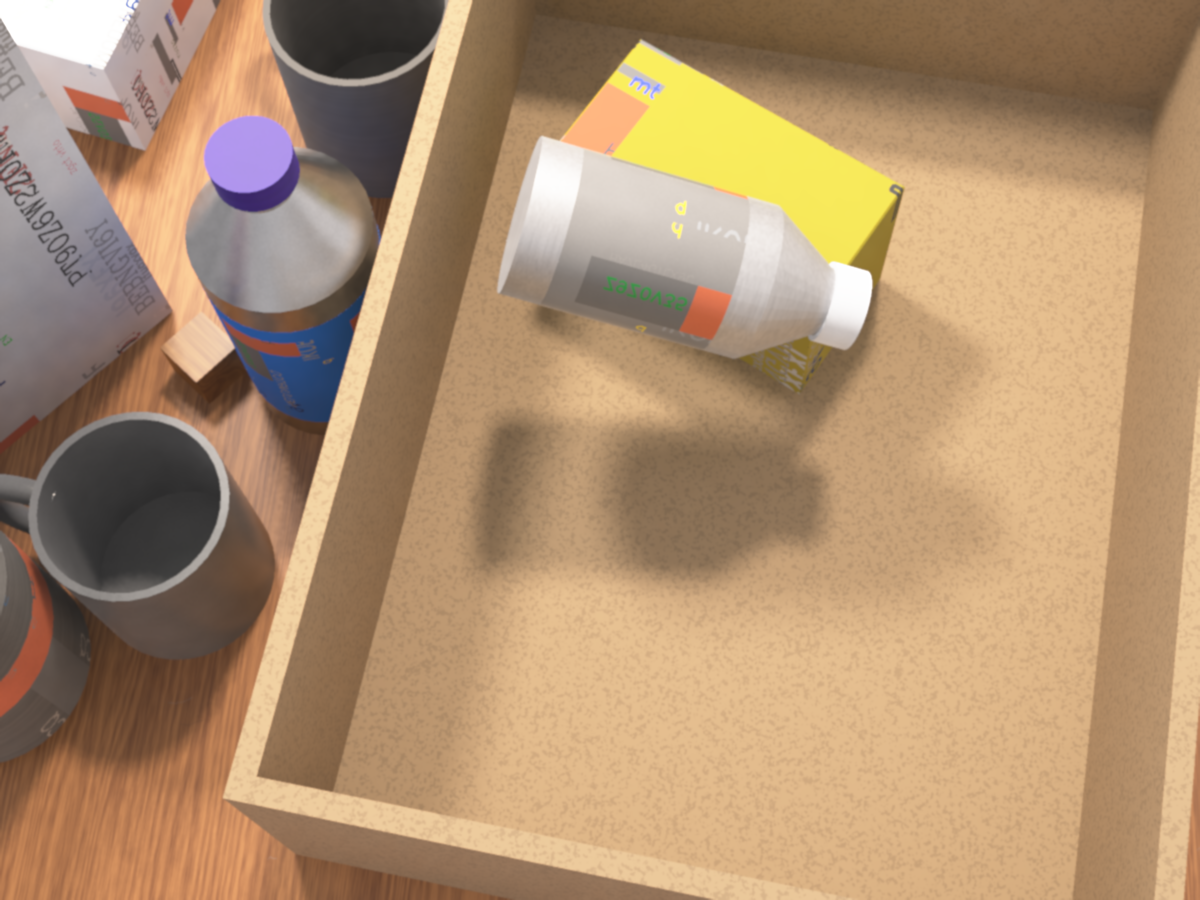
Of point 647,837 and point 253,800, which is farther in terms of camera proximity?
point 647,837

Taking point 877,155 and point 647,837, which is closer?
point 647,837

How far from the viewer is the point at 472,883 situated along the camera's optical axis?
62.6cm

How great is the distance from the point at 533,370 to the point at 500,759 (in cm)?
16.6

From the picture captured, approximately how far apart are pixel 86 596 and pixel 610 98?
0.278 metres

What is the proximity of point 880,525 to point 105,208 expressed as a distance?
0.330 meters

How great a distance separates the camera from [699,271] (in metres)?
0.594

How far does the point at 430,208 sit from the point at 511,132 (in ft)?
0.438

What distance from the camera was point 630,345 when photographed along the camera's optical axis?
0.729 metres

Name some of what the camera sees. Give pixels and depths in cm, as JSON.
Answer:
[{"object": "mug", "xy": [145, 531], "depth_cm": 70.3}]

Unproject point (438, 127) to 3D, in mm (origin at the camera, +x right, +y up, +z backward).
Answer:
(-60, 120, -637)

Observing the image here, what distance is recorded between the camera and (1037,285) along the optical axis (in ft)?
2.407

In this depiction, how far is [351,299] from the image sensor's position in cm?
62.8

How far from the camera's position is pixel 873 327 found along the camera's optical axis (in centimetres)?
72.9

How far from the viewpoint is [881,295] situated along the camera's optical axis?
2.408ft

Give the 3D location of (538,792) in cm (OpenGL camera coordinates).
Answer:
(-2.4, -13.2, -66.0)

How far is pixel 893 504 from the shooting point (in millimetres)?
699

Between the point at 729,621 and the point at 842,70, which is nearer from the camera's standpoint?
the point at 729,621
